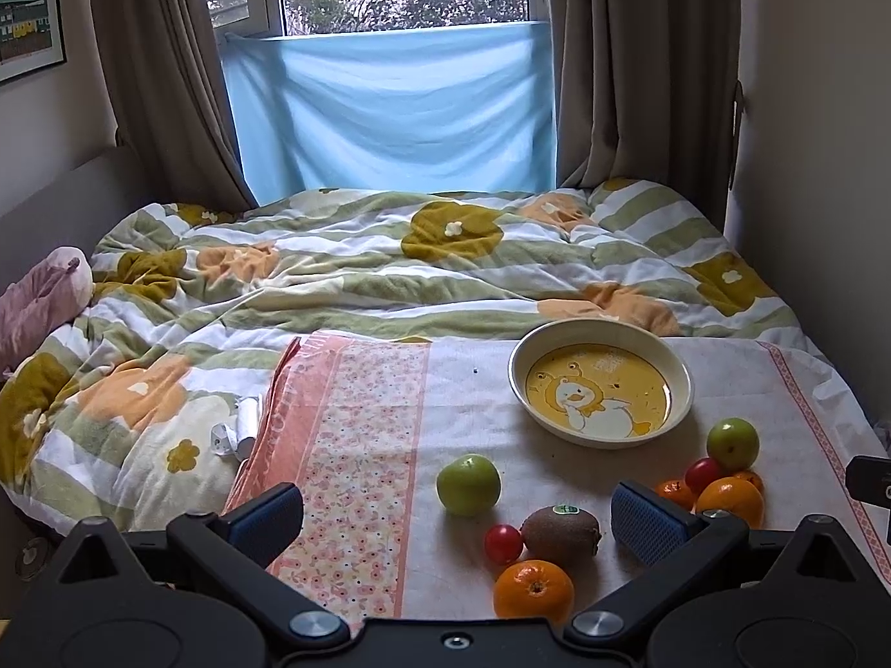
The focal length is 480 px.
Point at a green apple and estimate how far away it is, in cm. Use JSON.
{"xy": [469, 483], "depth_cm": 38.4}
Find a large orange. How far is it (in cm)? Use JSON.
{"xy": [530, 588], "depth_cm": 30.6}
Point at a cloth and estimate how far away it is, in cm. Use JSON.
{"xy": [150, 18], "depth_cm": 99.2}
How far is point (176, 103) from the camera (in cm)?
123.2
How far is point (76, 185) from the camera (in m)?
1.055
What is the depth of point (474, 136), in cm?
154.5
